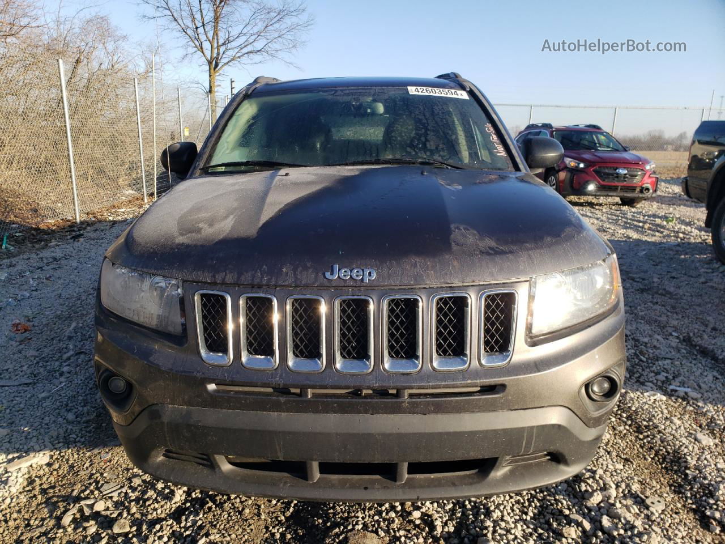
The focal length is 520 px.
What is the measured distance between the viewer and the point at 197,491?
7.45 ft

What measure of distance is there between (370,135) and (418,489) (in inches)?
74.8

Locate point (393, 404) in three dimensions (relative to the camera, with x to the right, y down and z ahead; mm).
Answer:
(98, 415, 1633)

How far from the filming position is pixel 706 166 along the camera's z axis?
7.31 meters

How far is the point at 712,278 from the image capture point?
18.1 feet

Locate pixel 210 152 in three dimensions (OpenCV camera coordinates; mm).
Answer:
(-874, -688, 3004)

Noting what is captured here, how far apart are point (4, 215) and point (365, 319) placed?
816cm

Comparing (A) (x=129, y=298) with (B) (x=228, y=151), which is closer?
(A) (x=129, y=298)

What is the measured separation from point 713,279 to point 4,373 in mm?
6389

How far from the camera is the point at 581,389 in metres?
1.75

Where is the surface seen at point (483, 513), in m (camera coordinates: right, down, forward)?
(0.49, 0.98, 2.12)

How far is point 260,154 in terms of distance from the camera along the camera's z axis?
9.55 feet

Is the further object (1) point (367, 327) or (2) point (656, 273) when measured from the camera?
(2) point (656, 273)

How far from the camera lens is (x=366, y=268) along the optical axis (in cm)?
167

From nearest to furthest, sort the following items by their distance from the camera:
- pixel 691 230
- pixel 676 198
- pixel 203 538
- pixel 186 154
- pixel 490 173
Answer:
pixel 203 538 → pixel 490 173 → pixel 186 154 → pixel 691 230 → pixel 676 198

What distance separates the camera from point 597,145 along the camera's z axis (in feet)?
39.4

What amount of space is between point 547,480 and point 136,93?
10172 mm

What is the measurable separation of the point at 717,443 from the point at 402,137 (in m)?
2.23

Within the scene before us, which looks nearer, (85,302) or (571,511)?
(571,511)

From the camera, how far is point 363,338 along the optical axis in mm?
1660

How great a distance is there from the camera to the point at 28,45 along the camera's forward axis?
28.8ft

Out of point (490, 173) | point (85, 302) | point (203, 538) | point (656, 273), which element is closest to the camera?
point (203, 538)

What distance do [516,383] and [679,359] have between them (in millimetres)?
2555
